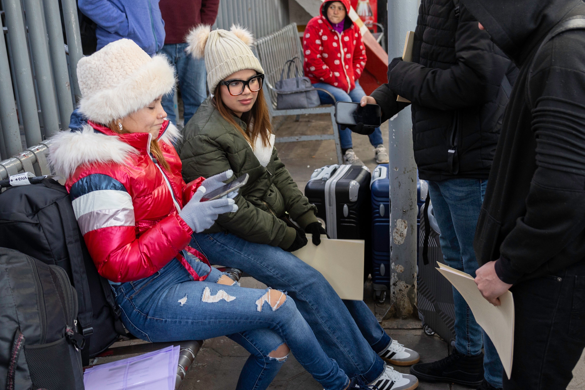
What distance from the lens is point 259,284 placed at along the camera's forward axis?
13.0 feet

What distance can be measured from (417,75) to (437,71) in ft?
0.35

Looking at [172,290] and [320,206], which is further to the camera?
[320,206]

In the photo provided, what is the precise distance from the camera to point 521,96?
1.62m

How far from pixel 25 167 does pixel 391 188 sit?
5.52 feet

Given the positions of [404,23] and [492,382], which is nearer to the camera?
[492,382]

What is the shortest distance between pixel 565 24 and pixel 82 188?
1485 mm

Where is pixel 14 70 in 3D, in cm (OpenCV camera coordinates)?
(-124, -56, 295)

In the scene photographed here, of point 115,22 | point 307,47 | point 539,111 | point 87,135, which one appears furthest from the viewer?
point 307,47

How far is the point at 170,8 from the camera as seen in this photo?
494 centimetres

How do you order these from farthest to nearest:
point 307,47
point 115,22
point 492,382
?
point 307,47, point 115,22, point 492,382

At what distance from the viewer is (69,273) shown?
2.06 m

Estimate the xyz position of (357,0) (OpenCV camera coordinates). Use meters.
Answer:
(1.28, -3.82, 12.60)

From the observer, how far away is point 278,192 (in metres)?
2.93

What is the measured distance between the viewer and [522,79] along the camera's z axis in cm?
162

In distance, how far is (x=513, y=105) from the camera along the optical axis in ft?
5.46

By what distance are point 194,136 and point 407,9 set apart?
1.26 m

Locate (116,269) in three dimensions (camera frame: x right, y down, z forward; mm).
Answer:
(-554, 235, 2075)

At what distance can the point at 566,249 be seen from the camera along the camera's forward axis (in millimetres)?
1571

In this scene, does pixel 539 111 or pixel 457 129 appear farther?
pixel 457 129

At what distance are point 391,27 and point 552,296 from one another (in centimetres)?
195

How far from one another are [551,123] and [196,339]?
4.60 ft

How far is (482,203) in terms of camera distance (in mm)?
2155
